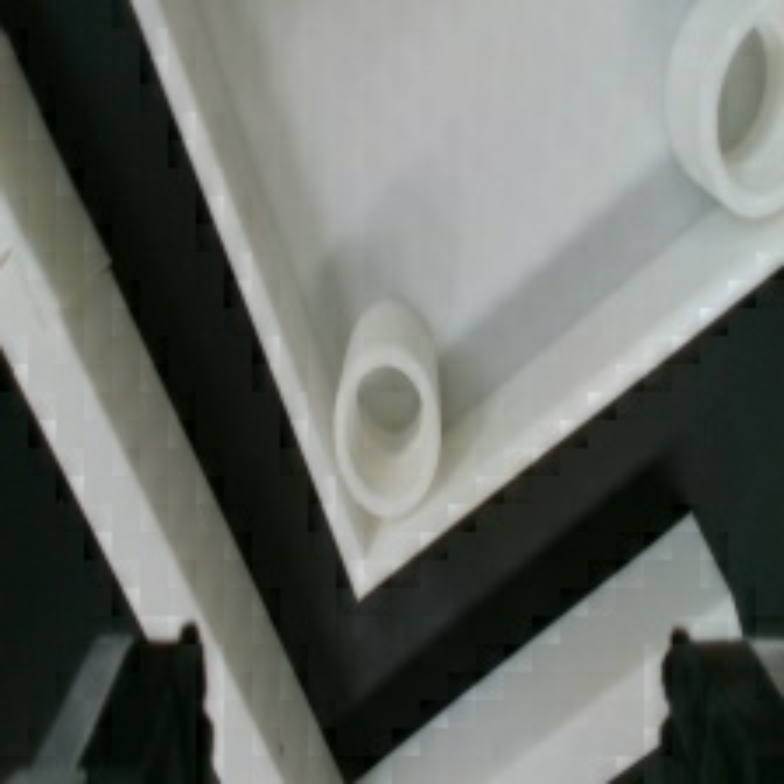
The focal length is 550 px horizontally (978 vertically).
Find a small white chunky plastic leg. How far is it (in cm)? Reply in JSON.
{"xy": [386, 407], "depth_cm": 19.6}
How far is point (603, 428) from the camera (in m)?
0.194
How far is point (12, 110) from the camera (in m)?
0.170
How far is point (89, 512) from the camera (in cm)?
18.2
